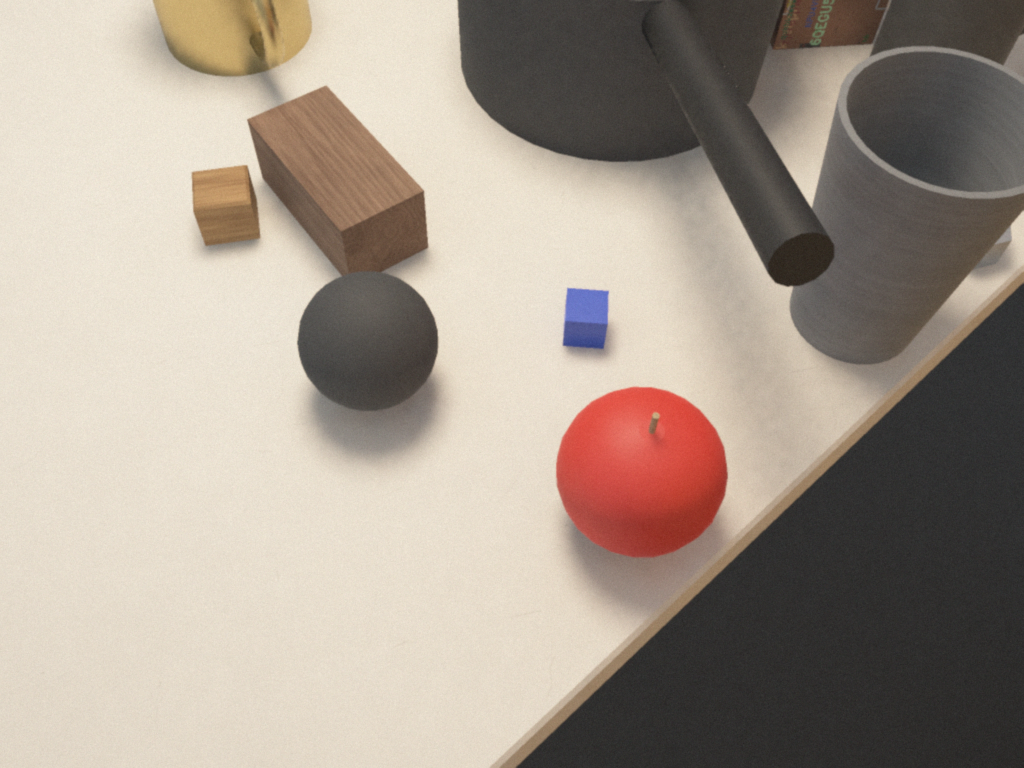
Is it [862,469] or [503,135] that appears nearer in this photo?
[503,135]

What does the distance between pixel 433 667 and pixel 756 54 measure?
1.082 ft

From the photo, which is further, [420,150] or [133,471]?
[420,150]

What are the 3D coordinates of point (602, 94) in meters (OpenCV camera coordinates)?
(0.043, -0.137, 0.459)

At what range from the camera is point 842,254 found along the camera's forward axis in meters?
0.378

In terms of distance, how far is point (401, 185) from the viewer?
431mm

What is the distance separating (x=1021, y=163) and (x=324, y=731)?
32.9cm

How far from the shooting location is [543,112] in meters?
0.480

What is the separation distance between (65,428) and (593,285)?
0.777 feet

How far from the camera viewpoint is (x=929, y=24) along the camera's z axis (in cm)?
47.7

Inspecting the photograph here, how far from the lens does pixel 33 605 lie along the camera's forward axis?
1.179 ft

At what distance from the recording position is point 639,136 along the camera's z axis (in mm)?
481

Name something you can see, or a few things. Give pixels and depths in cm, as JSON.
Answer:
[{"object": "cup", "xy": [900, 215], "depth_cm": 34.3}, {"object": "cube", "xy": [225, 205], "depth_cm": 43.9}]

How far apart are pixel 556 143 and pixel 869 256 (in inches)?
7.25

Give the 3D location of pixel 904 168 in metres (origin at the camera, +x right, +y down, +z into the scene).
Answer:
(0.166, -0.091, 0.409)

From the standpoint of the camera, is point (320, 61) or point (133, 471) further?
point (320, 61)

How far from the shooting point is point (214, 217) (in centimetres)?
44.3

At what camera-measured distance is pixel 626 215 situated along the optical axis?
47.5cm
